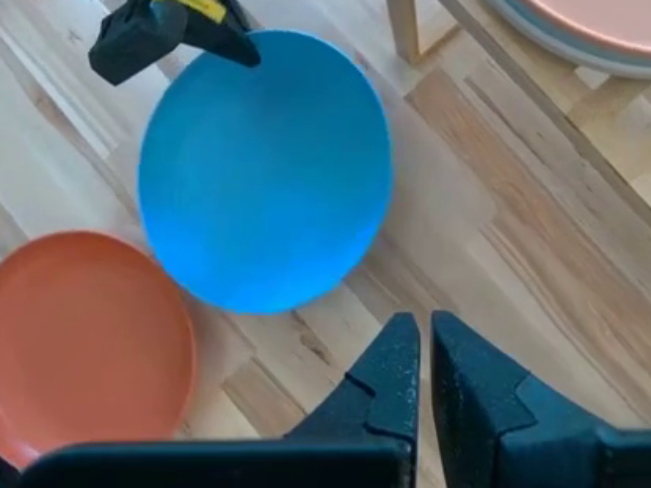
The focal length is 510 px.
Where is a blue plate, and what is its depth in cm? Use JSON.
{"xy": [269, 168], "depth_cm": 37.8}
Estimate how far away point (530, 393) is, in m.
0.069
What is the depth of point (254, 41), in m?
0.359
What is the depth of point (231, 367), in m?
0.411
